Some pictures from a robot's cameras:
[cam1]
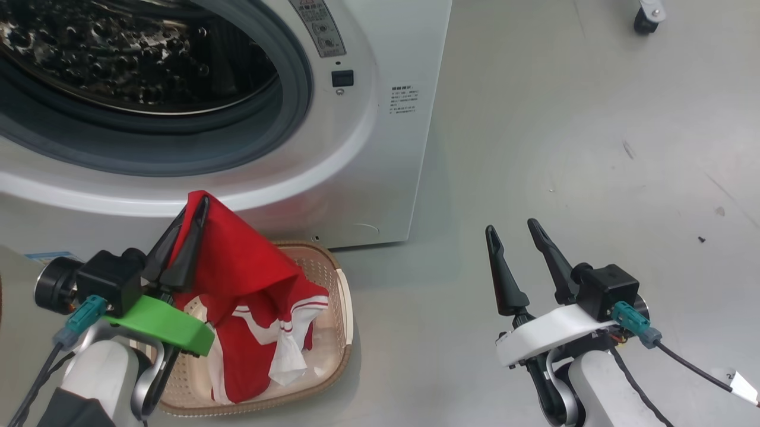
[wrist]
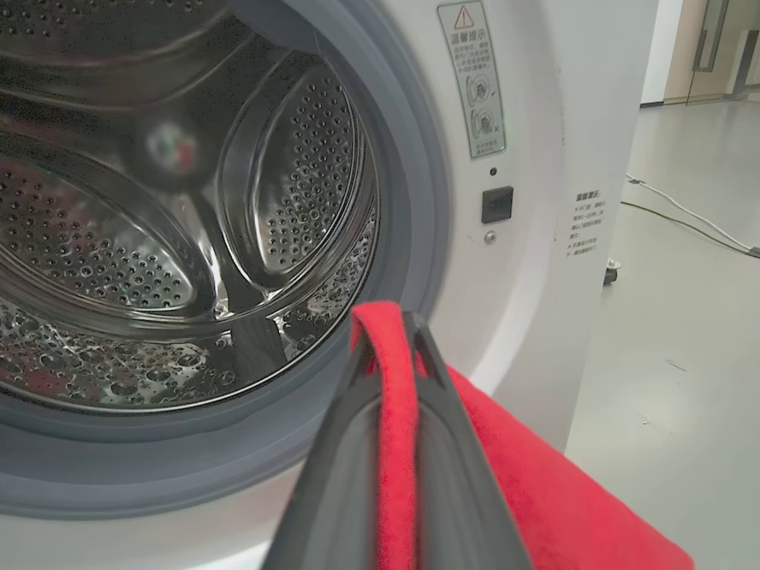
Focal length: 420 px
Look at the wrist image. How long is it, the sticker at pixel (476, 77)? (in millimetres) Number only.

72

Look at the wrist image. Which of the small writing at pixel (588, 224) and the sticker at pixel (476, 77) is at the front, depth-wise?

sticker

